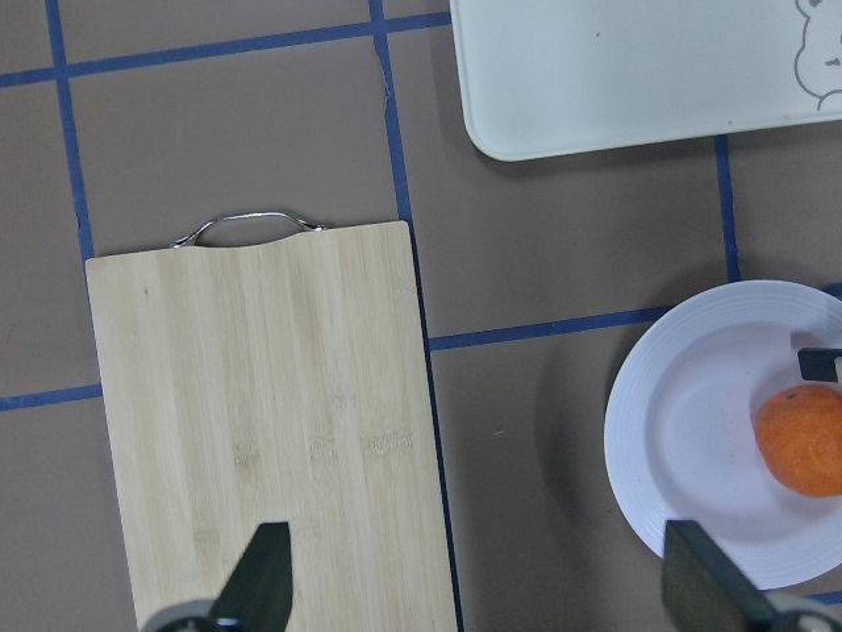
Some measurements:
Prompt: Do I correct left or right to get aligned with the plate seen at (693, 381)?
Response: right

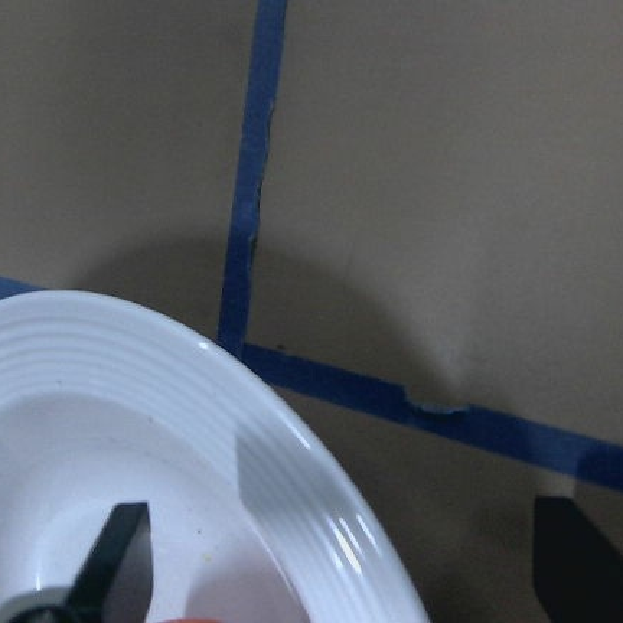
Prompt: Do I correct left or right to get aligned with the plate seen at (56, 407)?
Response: left

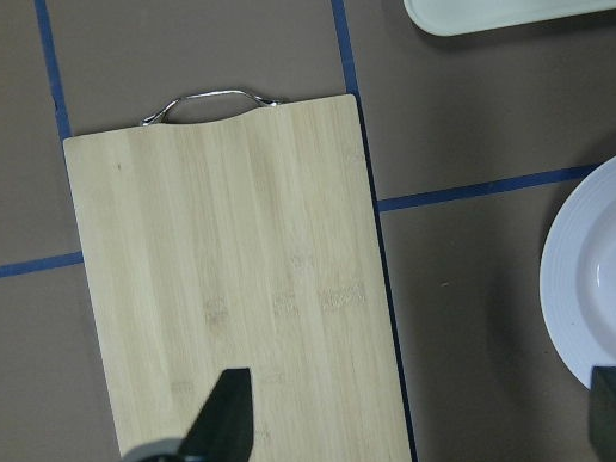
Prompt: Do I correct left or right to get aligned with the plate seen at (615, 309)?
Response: right

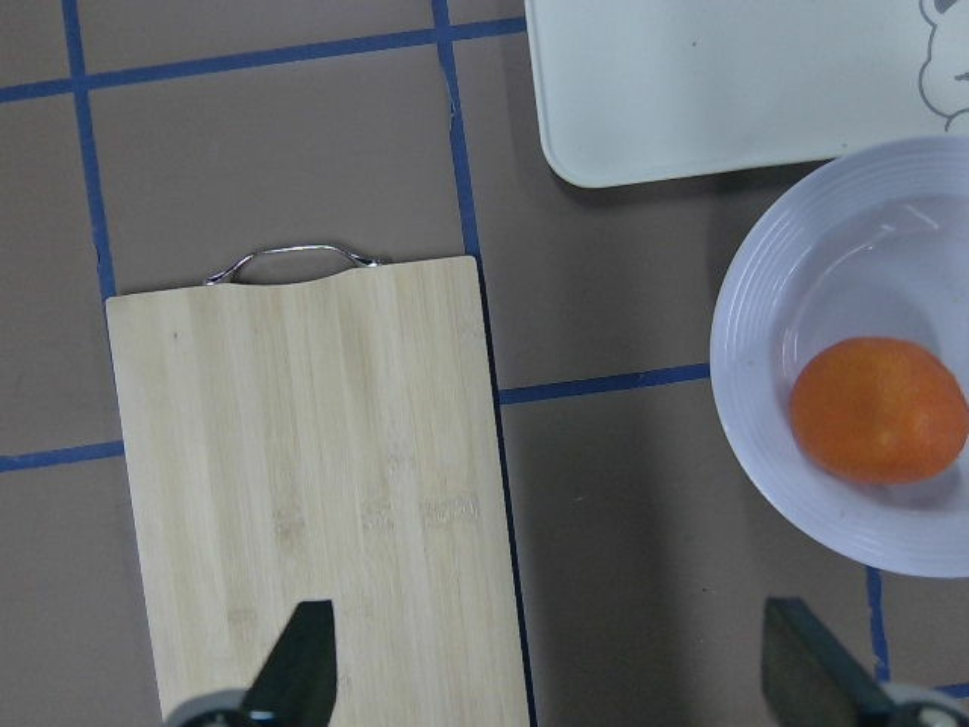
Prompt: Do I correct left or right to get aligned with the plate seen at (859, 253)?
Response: right

